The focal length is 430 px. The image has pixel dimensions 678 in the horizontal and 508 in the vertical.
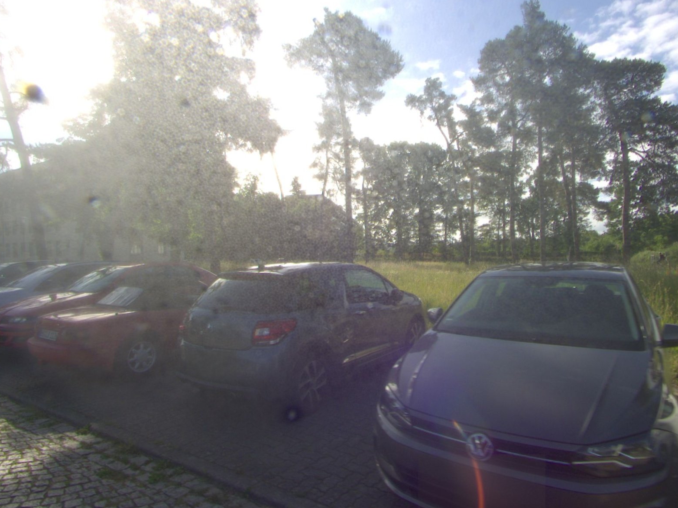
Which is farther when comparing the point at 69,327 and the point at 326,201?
the point at 326,201

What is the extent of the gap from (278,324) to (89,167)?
13.7m

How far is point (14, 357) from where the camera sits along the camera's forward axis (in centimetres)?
699

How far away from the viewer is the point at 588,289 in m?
3.54

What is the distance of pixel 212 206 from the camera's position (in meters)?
19.1

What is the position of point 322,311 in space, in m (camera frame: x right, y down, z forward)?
(-0.17, 0.57, 4.40)

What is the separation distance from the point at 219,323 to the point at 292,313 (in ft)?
2.36

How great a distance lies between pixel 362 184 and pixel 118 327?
5114 cm

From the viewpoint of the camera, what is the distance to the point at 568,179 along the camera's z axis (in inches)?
1866

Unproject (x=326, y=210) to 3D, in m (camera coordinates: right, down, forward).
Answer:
(-1.83, -5.80, 60.33)

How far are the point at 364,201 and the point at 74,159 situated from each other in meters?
42.0

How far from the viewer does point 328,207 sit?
6018cm

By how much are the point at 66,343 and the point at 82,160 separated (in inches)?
481

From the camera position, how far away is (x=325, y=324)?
440 cm

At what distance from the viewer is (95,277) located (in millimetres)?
8023

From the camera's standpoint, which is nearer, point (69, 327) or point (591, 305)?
point (591, 305)

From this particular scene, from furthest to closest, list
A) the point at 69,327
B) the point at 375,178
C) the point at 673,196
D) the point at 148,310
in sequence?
the point at 375,178 → the point at 673,196 → the point at 148,310 → the point at 69,327

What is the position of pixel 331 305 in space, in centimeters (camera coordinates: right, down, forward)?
(-8, 53, 455)

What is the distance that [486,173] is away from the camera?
5522cm

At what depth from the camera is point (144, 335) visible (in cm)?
566

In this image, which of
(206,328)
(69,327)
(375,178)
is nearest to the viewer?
(206,328)

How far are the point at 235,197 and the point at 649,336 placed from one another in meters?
16.9

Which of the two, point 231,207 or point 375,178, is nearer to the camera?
point 231,207
